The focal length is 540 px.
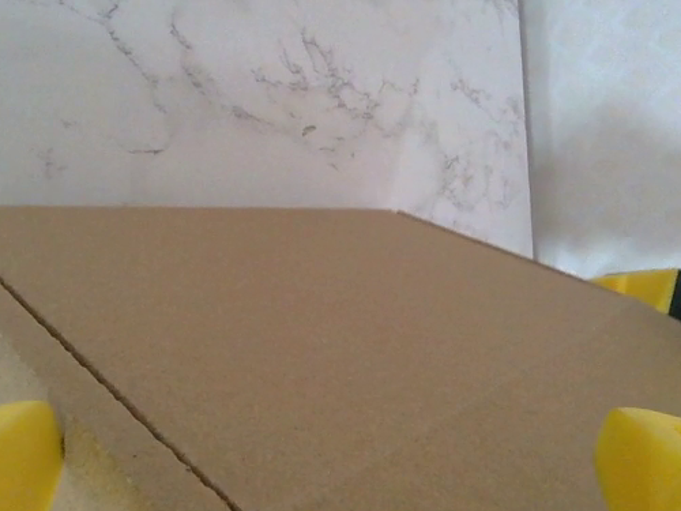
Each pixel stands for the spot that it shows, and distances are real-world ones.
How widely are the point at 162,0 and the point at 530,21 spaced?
1.919 feet

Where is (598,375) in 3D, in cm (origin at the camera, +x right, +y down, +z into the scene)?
(8.1, 3.8, 16.8)

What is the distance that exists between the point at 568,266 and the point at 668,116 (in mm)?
211

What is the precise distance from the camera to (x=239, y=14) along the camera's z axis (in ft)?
0.983

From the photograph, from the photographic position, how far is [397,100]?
43.1cm

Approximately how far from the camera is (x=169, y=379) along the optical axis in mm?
104

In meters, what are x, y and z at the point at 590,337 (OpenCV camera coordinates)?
(0.093, 0.030, 0.200)

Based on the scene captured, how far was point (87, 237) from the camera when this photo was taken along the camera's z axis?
0.542ft

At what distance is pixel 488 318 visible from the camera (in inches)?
7.40

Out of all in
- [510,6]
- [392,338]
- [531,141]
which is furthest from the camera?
[531,141]

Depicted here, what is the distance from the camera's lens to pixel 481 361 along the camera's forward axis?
151mm

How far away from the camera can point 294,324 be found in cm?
14.2

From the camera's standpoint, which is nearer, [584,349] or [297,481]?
[297,481]

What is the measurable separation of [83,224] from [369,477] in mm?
134

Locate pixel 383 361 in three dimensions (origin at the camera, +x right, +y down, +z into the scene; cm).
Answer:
(1.1, 2.7, 13.5)

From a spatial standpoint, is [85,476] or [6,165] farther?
[6,165]

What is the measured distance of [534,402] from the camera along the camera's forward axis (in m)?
0.137

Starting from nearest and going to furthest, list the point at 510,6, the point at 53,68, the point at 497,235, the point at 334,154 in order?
1. the point at 53,68
2. the point at 334,154
3. the point at 497,235
4. the point at 510,6

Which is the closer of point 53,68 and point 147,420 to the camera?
point 147,420

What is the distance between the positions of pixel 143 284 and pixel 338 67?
0.271 metres

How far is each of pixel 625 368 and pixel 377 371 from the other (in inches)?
4.05

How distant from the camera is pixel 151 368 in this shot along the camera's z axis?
0.106 m

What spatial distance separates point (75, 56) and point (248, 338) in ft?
0.556
